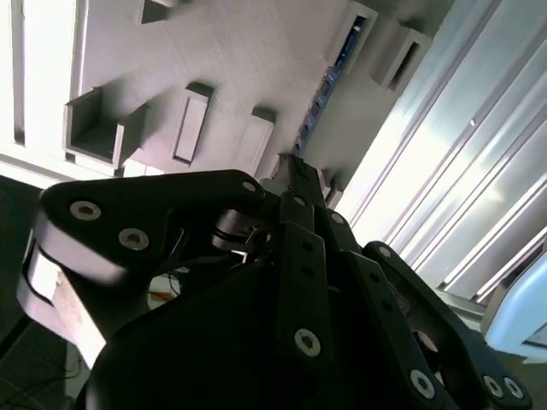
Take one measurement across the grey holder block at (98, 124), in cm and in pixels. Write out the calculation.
Actual size ≈ 5.1 cm
Opposite edges: (64, 113), (140, 139)
Size in pixels = √((140 - 64)² + (139 - 113)²) = 80 px
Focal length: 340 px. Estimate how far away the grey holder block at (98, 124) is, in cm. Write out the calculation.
Depth = focal length × actual size / size in pixels = 340 × 5.1 / 80 = 21.7 cm
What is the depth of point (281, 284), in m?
0.078
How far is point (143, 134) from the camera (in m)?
0.253
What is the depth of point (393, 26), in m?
0.207
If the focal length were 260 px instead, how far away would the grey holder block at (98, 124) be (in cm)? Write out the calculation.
Depth = focal length × actual size / size in pixels = 260 × 5.1 / 80 = 16.6 cm
